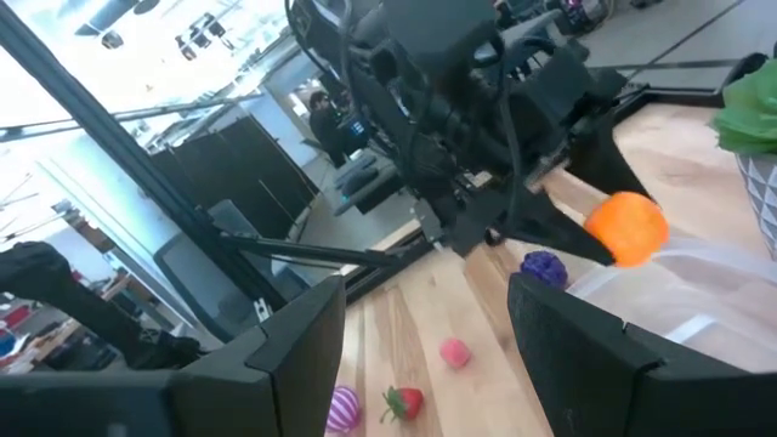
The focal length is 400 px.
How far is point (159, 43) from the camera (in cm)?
396.1
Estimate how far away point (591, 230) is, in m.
0.282
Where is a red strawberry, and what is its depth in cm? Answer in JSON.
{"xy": [403, 398], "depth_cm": 41.2}
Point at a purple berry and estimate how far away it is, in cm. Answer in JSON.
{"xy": [540, 265], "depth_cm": 42.2}
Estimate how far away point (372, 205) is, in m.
1.081
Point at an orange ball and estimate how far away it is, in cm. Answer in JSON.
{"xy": [627, 223], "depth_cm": 26.3}
